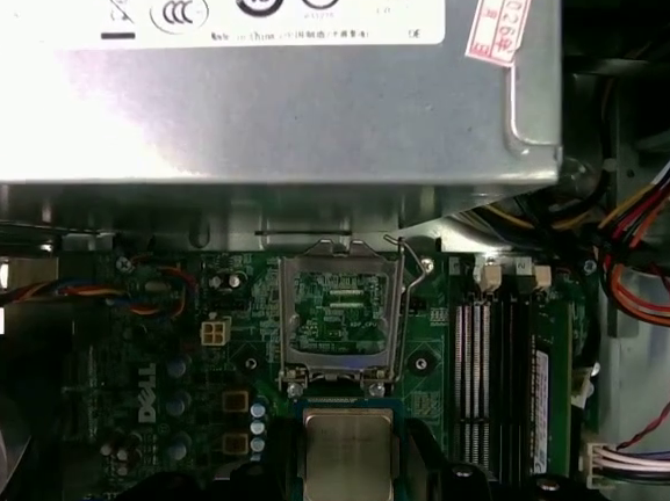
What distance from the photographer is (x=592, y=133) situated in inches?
8.63

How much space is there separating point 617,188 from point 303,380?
0.551 ft

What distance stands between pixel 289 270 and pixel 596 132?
0.159 metres

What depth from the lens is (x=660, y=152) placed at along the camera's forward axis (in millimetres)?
212

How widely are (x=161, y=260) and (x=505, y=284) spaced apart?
0.152 metres

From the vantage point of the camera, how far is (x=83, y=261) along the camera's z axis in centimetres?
19.6

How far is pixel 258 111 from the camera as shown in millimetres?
61

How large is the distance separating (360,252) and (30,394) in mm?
119

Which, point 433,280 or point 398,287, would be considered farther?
point 433,280

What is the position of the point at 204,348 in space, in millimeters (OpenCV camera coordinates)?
(-58, 43, 201)

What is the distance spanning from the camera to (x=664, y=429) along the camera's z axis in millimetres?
213

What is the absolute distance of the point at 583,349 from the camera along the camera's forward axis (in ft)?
0.655

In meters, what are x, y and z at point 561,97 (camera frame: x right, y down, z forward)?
(0.031, -0.021, 0.063)

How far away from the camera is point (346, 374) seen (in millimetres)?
198

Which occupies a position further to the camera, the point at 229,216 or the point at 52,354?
the point at 52,354

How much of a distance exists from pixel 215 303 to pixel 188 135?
15.0cm

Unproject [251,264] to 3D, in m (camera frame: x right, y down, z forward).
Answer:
(-0.037, 0.006, 0.203)

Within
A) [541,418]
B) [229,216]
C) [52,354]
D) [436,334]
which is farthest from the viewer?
[436,334]

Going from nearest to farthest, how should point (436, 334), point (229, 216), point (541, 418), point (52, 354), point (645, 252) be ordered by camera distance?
point (229, 216) < point (52, 354) < point (645, 252) < point (541, 418) < point (436, 334)

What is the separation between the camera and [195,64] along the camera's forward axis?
61 mm

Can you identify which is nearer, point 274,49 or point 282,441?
point 274,49

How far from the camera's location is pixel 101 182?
6.1 cm

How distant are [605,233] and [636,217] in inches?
0.47
